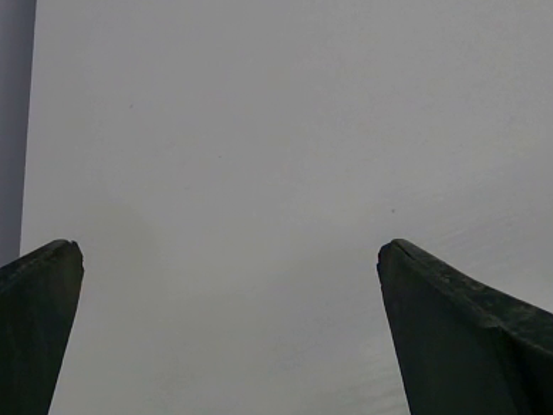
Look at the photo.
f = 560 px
Question: What is the depth value of pixel x=206, y=259?
A) 31.5 cm B) 56.0 cm
Answer: A) 31.5 cm

Question: Judging by depth only, is pixel x=84, y=111 nearer to the viewer than pixel x=307, y=31?
A) No B) Yes
Answer: A) No

Question: What distance separates pixel x=250, y=53 from the camera?
A) 35.5 cm B) 23.6 cm C) 53.3 cm
Answer: A) 35.5 cm

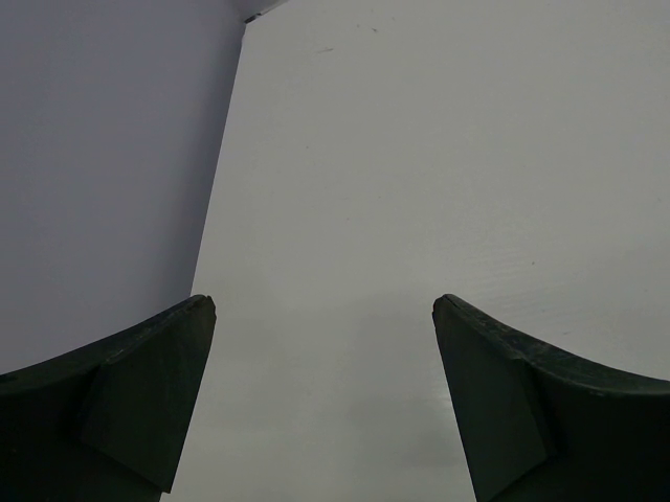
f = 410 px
Question: What is the depth value of pixel x=201, y=319?
A) 6.3 cm B) 1.4 cm C) 3.0 cm D) 13.4 cm
Answer: D) 13.4 cm

Question: Judging by depth only, is pixel x=79, y=134 nearer to the viewer than pixel x=247, y=379?
A) Yes B) No
Answer: B) No

Question: What distance separates pixel x=574, y=278 from the camera?
A) 36.5 cm B) 21.3 cm
Answer: B) 21.3 cm

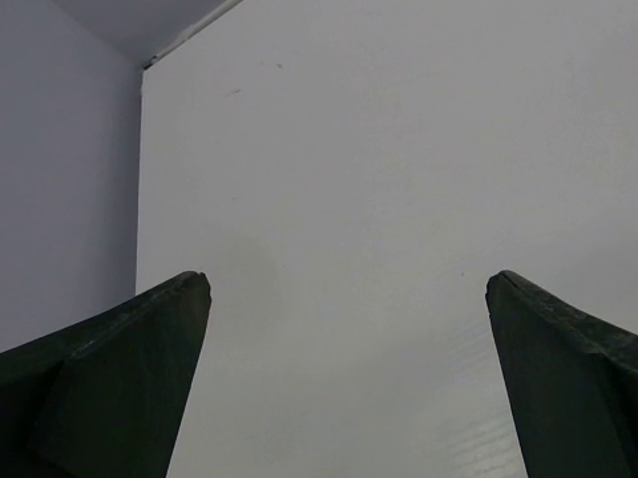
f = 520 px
Question: What is the depth value of pixel x=142, y=47?
A) 128.1 cm B) 33.5 cm C) 65.5 cm
Answer: C) 65.5 cm

Question: Judging by depth only, is pixel x=201, y=312 nearer to the viewer than pixel x=588, y=3?
A) No B) Yes
Answer: B) Yes

Question: What distance separates pixel x=266, y=434 from the camera?
A) 11.1 cm B) 23.0 cm C) 16.0 cm D) 33.1 cm
Answer: D) 33.1 cm

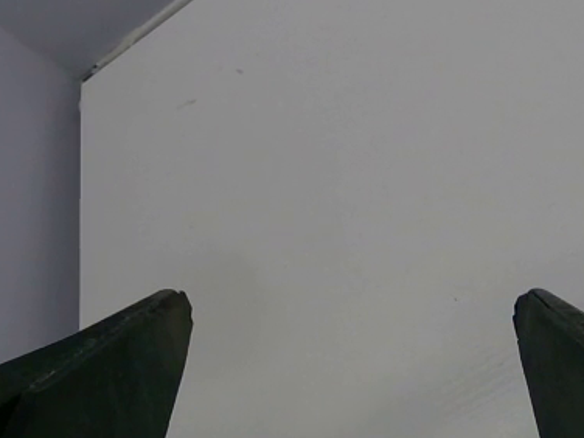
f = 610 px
Question: What is the depth value of pixel x=312, y=30?
A) 46.6 cm B) 68.5 cm
Answer: A) 46.6 cm

Question: Judging by depth only, is pixel x=581, y=163 nearer to the viewer than pixel x=204, y=359?
A) No B) Yes
Answer: B) Yes

Question: What distance separates pixel x=44, y=87 from the camera?
A) 133.1 cm B) 272.6 cm C) 65.0 cm
Answer: C) 65.0 cm

